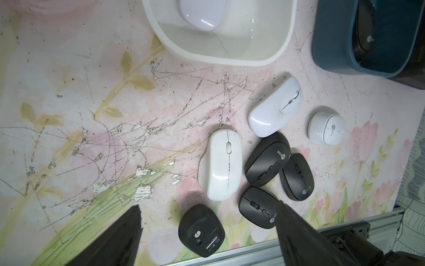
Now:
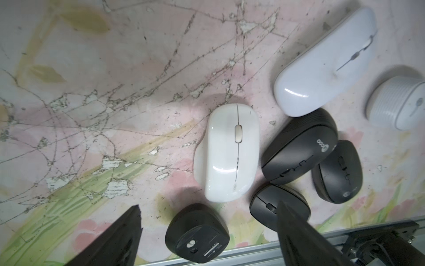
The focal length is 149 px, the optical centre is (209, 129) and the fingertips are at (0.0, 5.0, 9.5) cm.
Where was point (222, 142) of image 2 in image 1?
[218, 153]
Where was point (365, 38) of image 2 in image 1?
[294, 92]
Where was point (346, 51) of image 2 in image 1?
[285, 99]
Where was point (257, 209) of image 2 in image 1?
[244, 207]
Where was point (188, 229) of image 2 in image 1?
[195, 221]
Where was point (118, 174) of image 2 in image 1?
[145, 181]
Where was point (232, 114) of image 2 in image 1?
[224, 135]
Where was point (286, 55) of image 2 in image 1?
[254, 100]
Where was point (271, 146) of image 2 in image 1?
[250, 158]
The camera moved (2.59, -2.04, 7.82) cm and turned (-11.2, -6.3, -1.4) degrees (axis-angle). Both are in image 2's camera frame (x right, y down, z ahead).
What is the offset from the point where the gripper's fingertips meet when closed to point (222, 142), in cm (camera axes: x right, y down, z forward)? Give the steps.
Match in image 1: (218, 153)
Lens distortion: small
Corrected for the turn = (218, 153) rotated by (11.2, 6.3, 1.4) degrees = (234, 124)
Disparity in y = 124 − 142 = -18 px
Pixels from centre = 124 − 129 = -5 px
Depth = (focal length × move down − pixels from centre × move ahead) ÷ disparity = (149 × (-2.04) − (-5) × 7.82) ÷ (-18) = (-303.96 − (-39.1)) ÷ (-18) = -264.86 ÷ (-18) = 14.7 cm
Right of the camera = (x − centre x) × depth ÷ focal length = (222 − 209) × 14.7 ÷ 149 = 1.3 cm
Down from the camera = (y − centre y) × depth ÷ focal length = (142 − 129) × 14.7 ÷ 149 = 1.3 cm
Offset = (right, down, depth) − fingertips = (1.3, 1.3, 14.7) − (0.0, 5.0, 9.5) = (1.3, -3.7, 5.2) cm
Between the fingers? no
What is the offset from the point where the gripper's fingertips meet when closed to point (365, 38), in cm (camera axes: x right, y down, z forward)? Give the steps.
Match in image 1: (294, 92)
Lens distortion: small
Corrected for the turn = (294, 92) rotated by (11.2, 6.3, 1.4) degrees = (326, 57)
Disparity in x = 326 − 365 = -39 px
Pixels from centre = 326 − 209 = 117 px
Depth = (focal length × move right − pixels from centre × move ahead) ÷ disparity = (149 × 2.59 − 117 × 7.82) ÷ (-39) = (385.91 − 914.94) ÷ (-39) = -529.03 ÷ (-39) = 13.6 cm
Right of the camera ≈ 14.3 cm
Down from the camera ≈ -7.8 cm
Offset = (right, down, depth) − fingertips = (14.3, -7.8, 13.6) − (0.0, 5.0, 9.5) = (14.3, -12.8, 4.1) cm
Between the fingers? no
